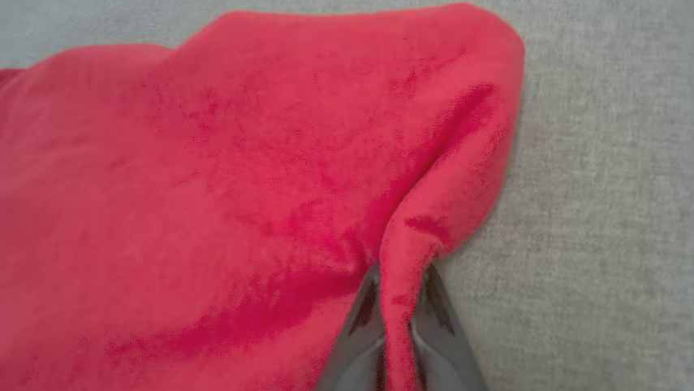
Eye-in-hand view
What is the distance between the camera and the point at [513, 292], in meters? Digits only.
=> 0.09
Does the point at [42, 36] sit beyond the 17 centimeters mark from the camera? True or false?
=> true
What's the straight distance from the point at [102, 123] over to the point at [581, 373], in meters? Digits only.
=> 0.16
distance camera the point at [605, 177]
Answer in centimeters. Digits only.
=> 10
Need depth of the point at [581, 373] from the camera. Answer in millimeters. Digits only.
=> 74
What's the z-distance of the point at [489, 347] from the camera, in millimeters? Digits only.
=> 84
